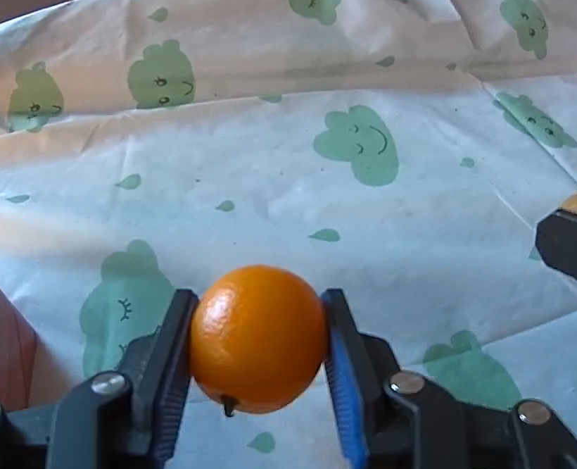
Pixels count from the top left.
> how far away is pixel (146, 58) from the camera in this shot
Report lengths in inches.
9.9
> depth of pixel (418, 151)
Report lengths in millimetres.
220
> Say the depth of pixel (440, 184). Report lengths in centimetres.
20.3
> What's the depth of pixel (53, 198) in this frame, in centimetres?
20.1
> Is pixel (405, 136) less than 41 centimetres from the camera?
Yes
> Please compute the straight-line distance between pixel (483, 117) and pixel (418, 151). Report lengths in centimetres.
6.3
